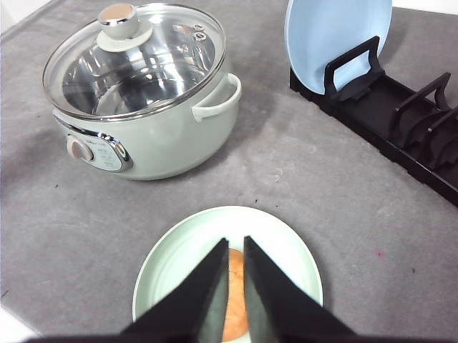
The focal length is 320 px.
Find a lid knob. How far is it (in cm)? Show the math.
Location: (118, 21)
Endpoints: (101, 26), (137, 17)
Span in pixels = sqrt((137 - 101)^2 + (26 - 17)^2) = 37 px
Physical span: about 4.2 cm
Depth = focal length * physical span / span in pixels = 320 * 4.2 / 37 = 36.3 cm
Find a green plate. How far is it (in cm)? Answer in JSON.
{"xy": [182, 248], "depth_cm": 38.9}
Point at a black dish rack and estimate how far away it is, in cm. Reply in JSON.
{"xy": [412, 128], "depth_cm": 44.3}
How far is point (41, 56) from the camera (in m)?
0.703
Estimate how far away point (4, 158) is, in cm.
52.9
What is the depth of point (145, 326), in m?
0.069
